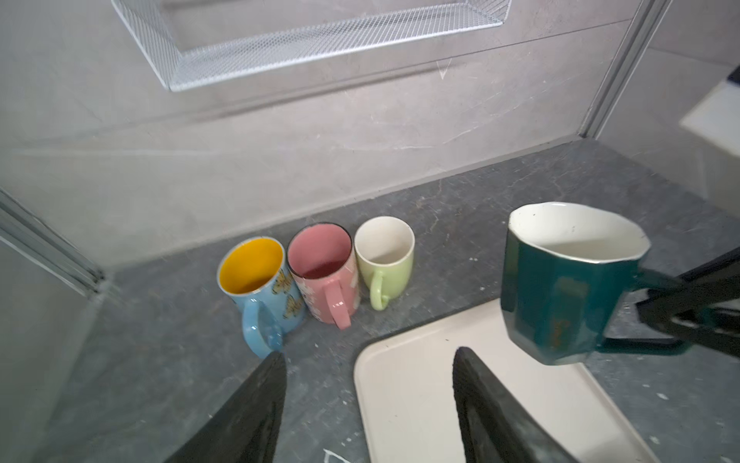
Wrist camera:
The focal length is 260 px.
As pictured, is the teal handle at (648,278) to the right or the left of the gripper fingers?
right
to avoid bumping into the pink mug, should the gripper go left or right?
right
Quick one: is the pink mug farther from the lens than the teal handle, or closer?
farther
